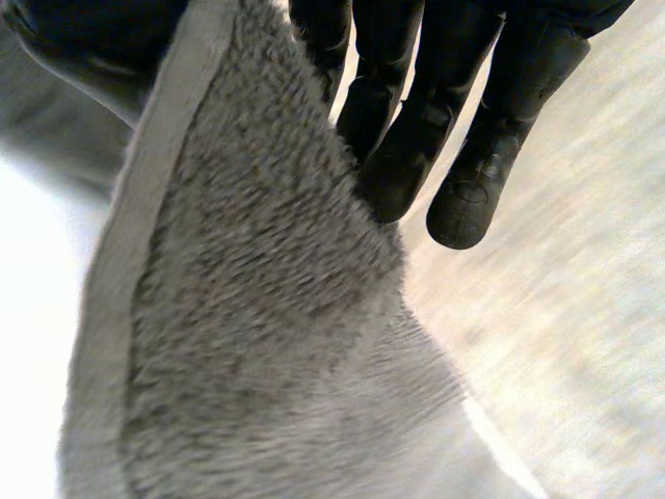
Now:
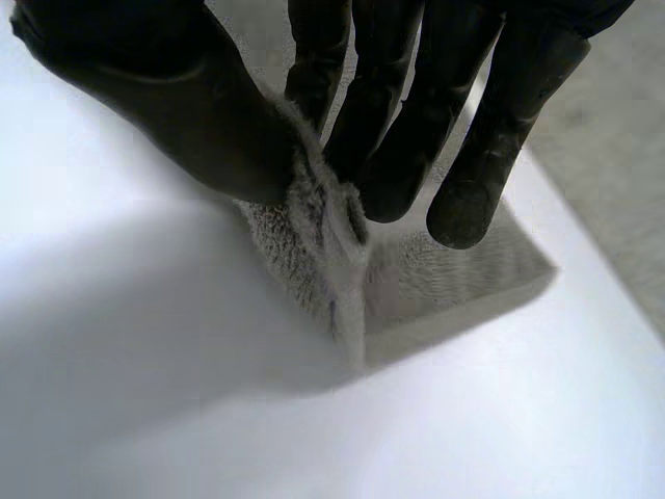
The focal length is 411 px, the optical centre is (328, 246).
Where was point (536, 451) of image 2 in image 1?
out of view
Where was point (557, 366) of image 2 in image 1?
out of view
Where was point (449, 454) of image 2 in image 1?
out of view
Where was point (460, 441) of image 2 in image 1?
out of view
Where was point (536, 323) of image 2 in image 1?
out of view
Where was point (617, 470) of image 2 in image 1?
out of view
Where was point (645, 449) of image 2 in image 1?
out of view
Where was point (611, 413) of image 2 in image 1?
out of view
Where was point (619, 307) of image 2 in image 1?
out of view
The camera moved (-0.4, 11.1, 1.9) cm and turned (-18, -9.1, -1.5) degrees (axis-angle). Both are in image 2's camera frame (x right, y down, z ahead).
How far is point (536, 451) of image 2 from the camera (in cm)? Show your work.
Same point in image 1: out of view, so can't triangulate
Depth by eye ≈ 26.8 cm
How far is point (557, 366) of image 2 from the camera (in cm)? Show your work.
Same point in image 1: out of view, so can't triangulate
Depth by eye ≈ 33.9 cm
